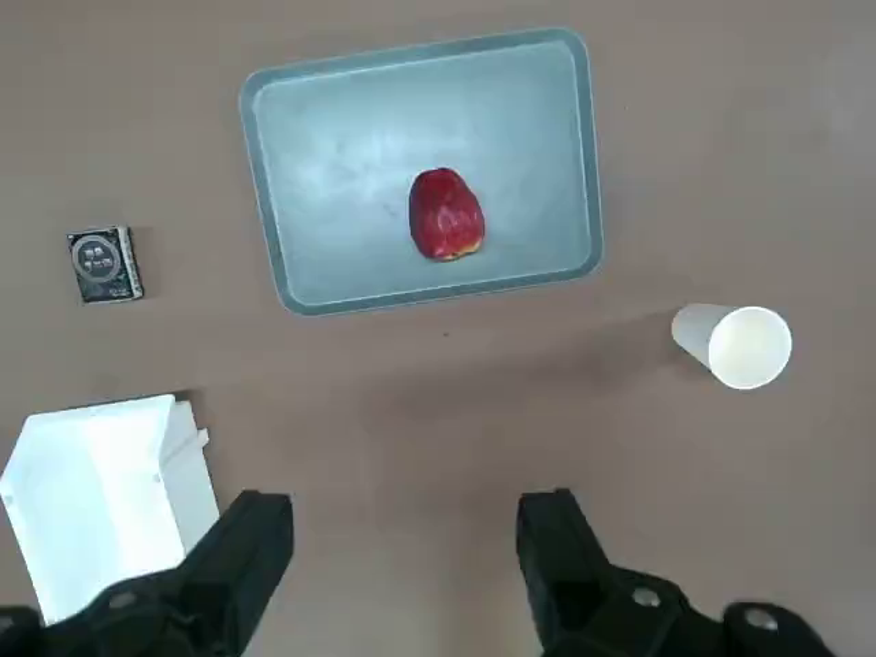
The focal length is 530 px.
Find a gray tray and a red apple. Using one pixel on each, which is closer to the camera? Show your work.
Gray tray: pixel (342, 130), depth ~ 53.7 cm
Red apple: pixel (448, 229), depth ~ 48.1 cm
Comparison: 48.1 < 53.7
Closer: red apple
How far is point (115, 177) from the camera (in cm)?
54.4
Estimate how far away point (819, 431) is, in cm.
61.7
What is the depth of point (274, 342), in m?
0.583
